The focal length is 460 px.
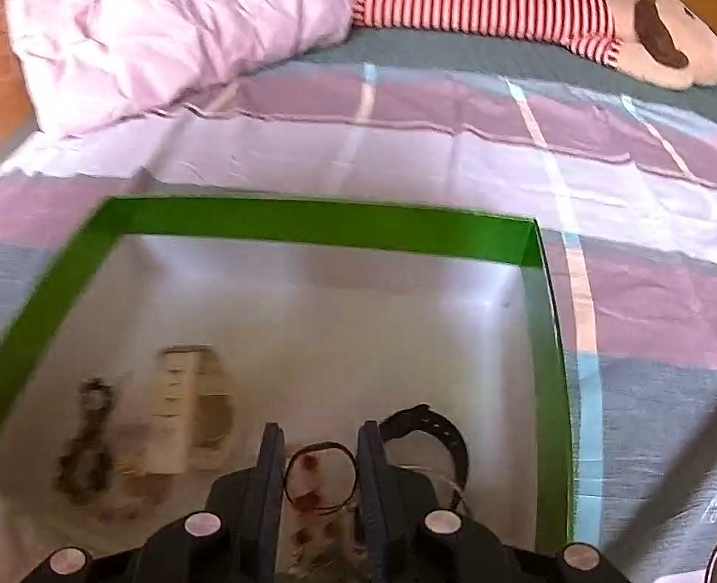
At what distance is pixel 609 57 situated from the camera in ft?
2.305

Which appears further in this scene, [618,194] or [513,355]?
[618,194]

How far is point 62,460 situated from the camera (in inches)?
8.28

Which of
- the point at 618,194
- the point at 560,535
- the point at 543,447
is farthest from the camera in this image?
the point at 618,194

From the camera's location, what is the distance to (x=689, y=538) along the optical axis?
0.167m

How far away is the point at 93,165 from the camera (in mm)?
467

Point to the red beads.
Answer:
(309, 494)

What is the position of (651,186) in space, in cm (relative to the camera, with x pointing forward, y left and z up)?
(40.8, -31.4, 11.6)

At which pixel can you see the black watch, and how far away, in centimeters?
(424, 423), 22.5 centimeters

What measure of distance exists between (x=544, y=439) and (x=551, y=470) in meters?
0.019

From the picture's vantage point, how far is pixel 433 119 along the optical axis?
497 millimetres

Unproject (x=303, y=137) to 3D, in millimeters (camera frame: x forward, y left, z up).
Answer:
(474, 57, 168)

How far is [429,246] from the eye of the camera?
268mm

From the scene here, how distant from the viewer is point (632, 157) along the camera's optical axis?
452 millimetres

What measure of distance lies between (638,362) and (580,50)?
762mm

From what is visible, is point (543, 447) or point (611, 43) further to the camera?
point (611, 43)

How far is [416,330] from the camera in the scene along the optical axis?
28.1 cm

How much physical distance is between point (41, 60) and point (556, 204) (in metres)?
0.696

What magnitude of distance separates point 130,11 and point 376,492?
68.3 cm
